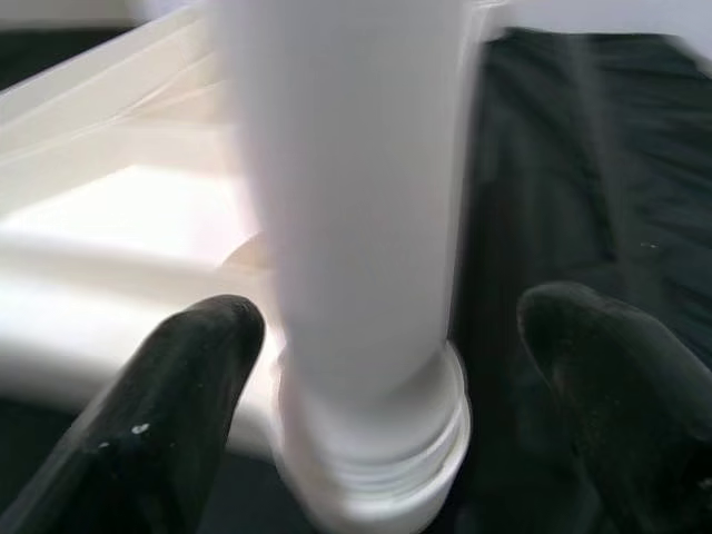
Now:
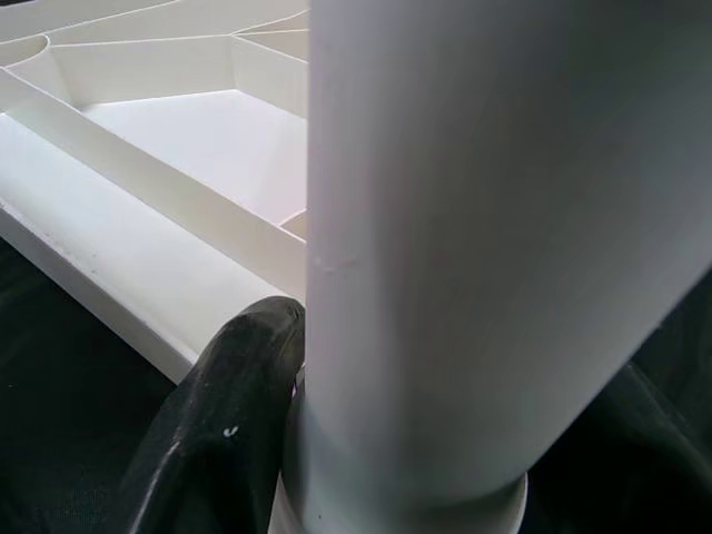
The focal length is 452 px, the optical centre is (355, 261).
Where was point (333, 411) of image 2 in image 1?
[316, 355]
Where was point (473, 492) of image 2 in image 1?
[409, 370]
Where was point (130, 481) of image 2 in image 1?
on the gripper
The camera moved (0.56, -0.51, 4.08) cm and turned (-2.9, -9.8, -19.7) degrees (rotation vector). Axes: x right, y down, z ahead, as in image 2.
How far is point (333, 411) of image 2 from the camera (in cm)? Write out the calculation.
In image 1: (316, 355)
Lens distortion: small
With the camera's turn undone = (316, 355) rotated by (2.9, 9.8, 19.7) degrees = (367, 326)
Shift in y = 326 − 411 = -85 px
Pixels from centre = 326 − 261 = 65 px
Depth = (focal length × move down − pixels from centre × move ahead) / shift = (452 × (-0.51) − 65 × 4.08) / (-85) = (-230.52 − 265.2) / (-85) = -495.72 / (-85) = 5.8 cm
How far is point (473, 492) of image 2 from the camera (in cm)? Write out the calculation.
In image 1: (409, 370)
Lens distortion: small
With the camera's turn undone = (409, 370) rotated by (2.9, 9.8, 19.7) degrees = (450, 374)
Shift in y = 374 − 492 = -118 px
Pixels from centre = 374 − 261 = 113 px
Depth = (focal length × move down − pixels from centre × move ahead) / shift = (452 × (-0.51) − 113 × 4.08) / (-118) = (-230.52 − 461.04) / (-118) = -691.56 / (-118) = 5.9 cm
